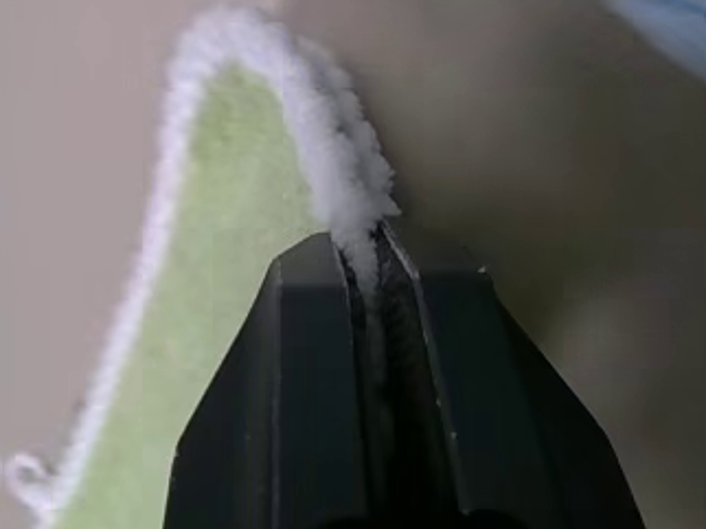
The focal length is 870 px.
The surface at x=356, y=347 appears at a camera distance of 7.2 centimeters.
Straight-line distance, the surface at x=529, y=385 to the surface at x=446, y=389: 0.8 centimeters.
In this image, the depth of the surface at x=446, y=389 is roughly 6.6 centimeters.
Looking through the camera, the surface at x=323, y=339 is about 7.0 centimeters away.
